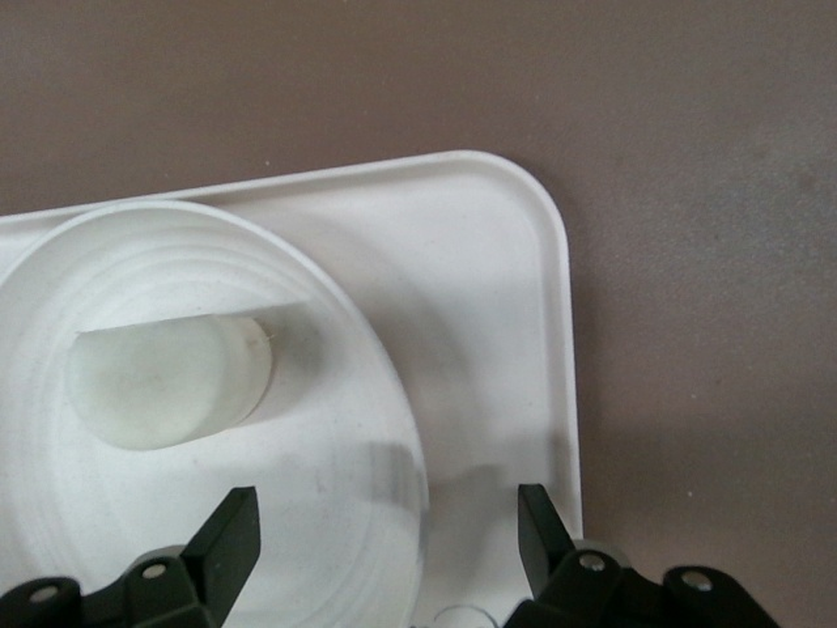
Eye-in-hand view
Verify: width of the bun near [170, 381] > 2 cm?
yes

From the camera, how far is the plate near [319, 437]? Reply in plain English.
From the lens, the plate near [319, 437] is about 18.9 cm away.

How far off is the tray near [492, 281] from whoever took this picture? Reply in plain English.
The tray near [492, 281] lies at roughly 17.1 cm from the camera.

